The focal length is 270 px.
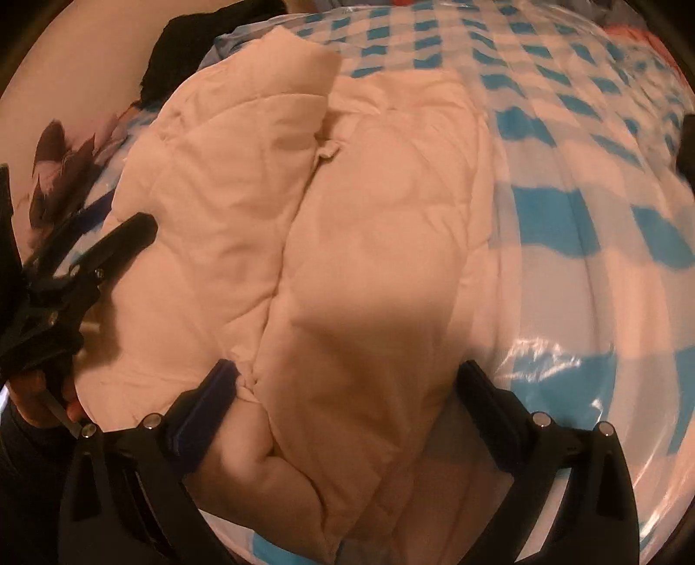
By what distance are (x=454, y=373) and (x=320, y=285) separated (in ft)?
0.22

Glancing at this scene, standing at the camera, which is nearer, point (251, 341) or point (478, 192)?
point (251, 341)

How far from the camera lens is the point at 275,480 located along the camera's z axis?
78 millimetres

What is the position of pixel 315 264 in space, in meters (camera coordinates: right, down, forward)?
(-0.013, -0.011, 0.109)

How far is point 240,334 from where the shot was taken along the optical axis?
0.11 meters

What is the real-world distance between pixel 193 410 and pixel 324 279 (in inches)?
2.72

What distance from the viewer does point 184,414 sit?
68 mm

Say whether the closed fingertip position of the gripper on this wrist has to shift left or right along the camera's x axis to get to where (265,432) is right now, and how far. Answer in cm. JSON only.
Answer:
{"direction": "left", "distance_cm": 3.3}

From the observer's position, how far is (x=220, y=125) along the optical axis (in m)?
0.09

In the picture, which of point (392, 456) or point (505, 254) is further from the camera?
point (505, 254)

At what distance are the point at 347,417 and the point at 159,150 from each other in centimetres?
15.8

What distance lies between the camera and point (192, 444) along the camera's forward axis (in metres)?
0.06

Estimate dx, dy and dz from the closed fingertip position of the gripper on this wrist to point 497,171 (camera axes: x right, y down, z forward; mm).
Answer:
(97, -116, 15)

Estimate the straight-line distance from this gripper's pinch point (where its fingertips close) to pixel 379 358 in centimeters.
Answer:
3.8

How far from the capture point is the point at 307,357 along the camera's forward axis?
99 millimetres

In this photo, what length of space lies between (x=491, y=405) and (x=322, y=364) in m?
0.06

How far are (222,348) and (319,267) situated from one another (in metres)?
0.06

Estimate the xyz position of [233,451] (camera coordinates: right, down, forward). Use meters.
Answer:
(-0.042, 0.059, 0.078)

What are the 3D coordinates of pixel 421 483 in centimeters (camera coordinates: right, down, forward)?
(2.9, 7.7, 8.4)

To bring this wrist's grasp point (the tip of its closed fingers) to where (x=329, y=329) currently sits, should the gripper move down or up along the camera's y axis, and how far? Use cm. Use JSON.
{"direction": "up", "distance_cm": 2.2}

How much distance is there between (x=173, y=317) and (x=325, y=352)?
0.239 feet

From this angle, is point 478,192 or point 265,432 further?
point 478,192

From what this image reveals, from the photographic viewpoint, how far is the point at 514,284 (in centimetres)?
10.9

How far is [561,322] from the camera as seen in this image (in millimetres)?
93

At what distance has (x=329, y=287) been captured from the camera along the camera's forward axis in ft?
0.34
